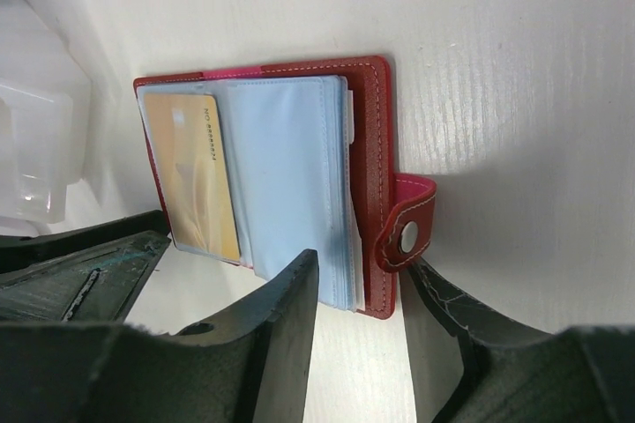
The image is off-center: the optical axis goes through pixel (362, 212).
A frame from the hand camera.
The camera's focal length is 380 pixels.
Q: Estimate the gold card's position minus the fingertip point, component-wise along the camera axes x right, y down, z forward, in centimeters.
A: (-8.7, -6.4, 3.6)
